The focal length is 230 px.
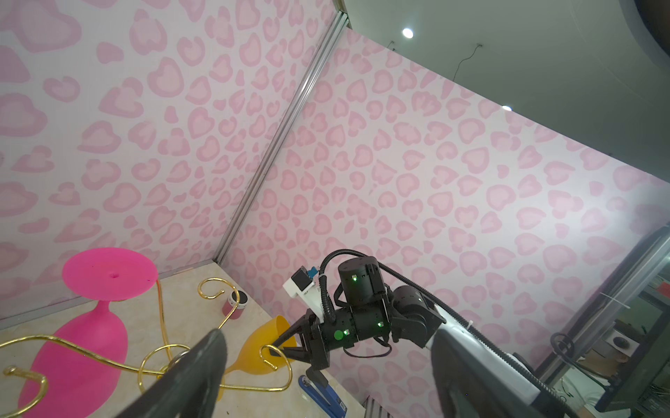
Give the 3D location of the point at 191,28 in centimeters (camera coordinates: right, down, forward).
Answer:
(-26.9, -33.7, 46.6)

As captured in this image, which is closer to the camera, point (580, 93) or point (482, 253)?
point (482, 253)

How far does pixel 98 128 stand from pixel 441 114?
2.739 feet

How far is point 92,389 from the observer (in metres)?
0.258

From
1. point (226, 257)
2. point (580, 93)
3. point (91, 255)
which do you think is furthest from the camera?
point (580, 93)

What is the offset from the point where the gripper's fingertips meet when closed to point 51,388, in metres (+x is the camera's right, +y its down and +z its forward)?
(-0.281, 0.122, 0.145)

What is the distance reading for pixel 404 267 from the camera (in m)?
0.759

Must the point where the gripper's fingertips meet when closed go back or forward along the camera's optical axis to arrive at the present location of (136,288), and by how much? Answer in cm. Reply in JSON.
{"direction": "forward", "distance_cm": 15.1}

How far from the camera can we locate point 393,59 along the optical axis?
29.62 inches

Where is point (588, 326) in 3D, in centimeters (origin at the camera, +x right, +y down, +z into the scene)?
(65.5, 27.4, 58.3)

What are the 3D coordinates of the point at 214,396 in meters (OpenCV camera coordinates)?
(-0.041, 0.064, 0.085)

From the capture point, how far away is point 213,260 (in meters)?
0.943

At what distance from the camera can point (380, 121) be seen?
77.2 cm

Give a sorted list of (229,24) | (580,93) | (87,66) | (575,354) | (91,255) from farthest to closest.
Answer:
(580,93) > (575,354) > (229,24) > (87,66) > (91,255)

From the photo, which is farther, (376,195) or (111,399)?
(376,195)

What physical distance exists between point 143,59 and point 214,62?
0.148m

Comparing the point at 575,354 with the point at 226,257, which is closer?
the point at 575,354

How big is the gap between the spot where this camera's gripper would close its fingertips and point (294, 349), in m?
0.365

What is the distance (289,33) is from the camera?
26.25 inches

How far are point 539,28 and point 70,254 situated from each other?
8.736 ft

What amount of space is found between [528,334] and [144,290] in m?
0.892

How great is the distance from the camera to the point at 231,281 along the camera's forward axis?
863mm

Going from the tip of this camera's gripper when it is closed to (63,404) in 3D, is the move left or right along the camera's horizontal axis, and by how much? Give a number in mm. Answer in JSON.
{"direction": "left", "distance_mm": 277}

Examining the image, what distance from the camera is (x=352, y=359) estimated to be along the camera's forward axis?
809 millimetres

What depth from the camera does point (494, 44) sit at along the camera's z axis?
1944 mm

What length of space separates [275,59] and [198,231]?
0.563 meters

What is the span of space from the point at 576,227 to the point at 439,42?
7.553 feet
